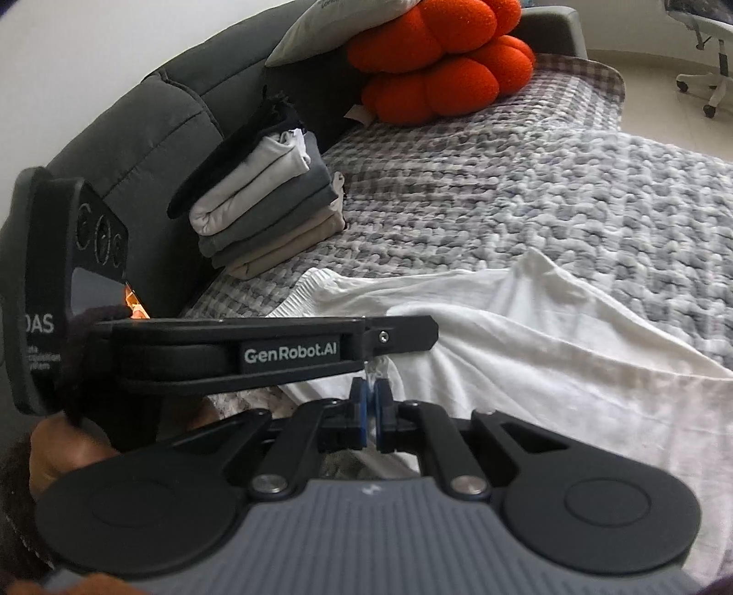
| the dark headboard @ x=137, y=137 distance from lens | 507 mm |
| the point at x=588, y=114 camera depth | 453 mm |
| distance from camera to the point at x=251, y=306 | 460 mm |
| the point at x=251, y=306 distance from the dark headboard @ x=137, y=137 | 452 mm |
| the point at x=544, y=124 depth estimate | 397 mm |
